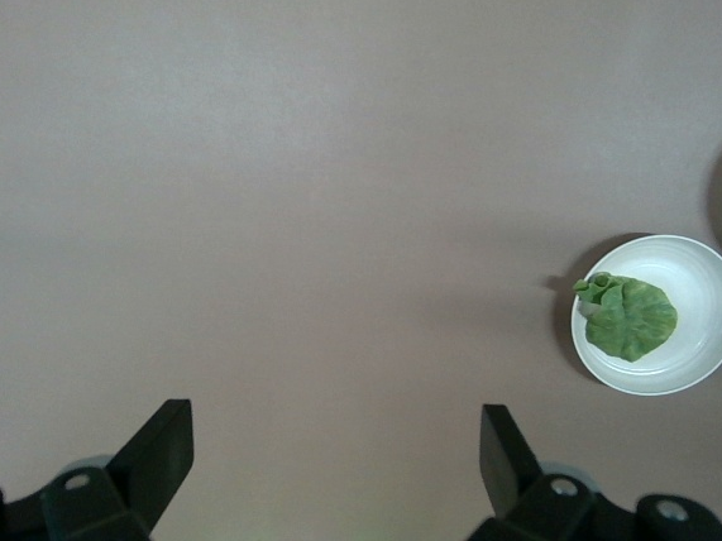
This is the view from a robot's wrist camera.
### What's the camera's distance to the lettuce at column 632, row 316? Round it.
58 centimeters

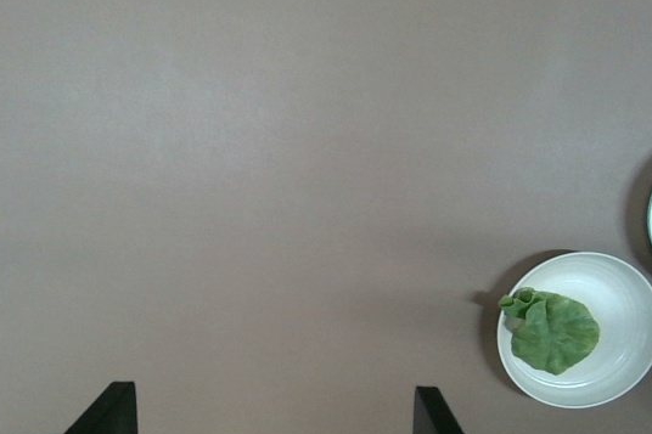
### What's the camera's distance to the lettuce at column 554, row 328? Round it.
58 centimeters

